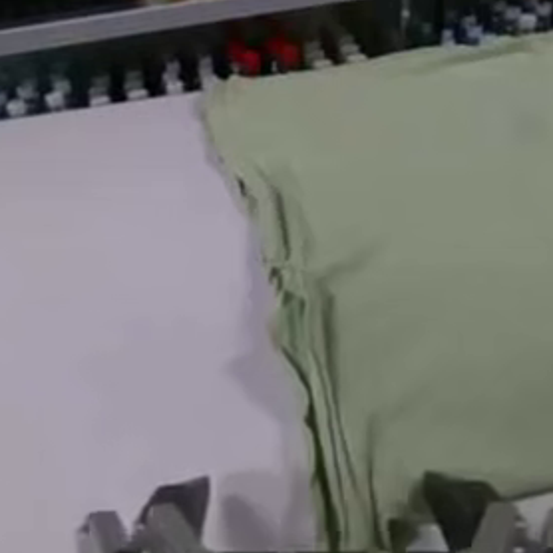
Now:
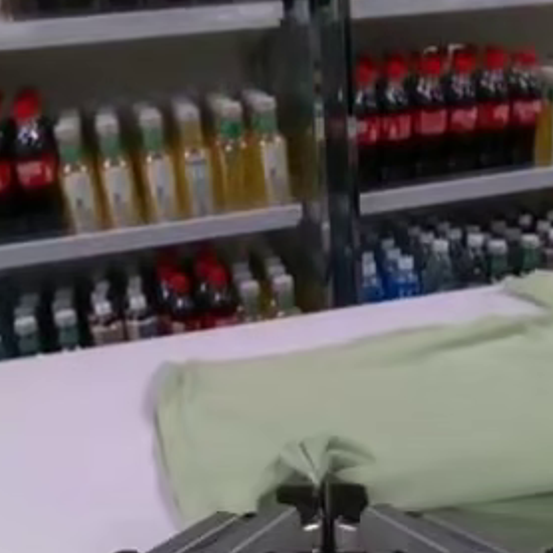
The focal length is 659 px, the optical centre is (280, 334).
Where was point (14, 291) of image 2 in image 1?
[86, 72]
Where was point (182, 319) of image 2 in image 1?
hidden
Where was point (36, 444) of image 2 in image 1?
[150, 169]
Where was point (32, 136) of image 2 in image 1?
out of view
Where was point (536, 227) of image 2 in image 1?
out of view
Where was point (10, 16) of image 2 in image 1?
out of view
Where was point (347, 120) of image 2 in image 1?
out of view
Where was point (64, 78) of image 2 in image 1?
out of view
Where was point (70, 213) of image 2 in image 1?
out of view
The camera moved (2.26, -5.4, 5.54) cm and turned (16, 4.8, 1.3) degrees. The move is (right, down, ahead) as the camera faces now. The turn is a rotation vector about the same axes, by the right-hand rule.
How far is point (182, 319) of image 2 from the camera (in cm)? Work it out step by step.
Same point in image 1: hidden, so can't triangulate
Depth by eye ≈ 129.9 cm
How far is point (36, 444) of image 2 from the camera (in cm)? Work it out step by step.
Same point in image 1: (150, 169)
Lens distortion: small
With the camera's turn undone = (150, 169) rotated by (-16, -4.8, -1.3) degrees = (94, 359)
Shift in y = 359 − 444 = -85 px
Pixels from centre = 359 − 334 = 25 px
Depth = (focal length × move down − pixels from centre × move ahead) ÷ shift = (659 × (-5.4) − 25 × 5.54) ÷ (-85) = (-3558.6 − 138.5) ÷ (-85) = -3697.1 ÷ (-85) = 43.5 cm
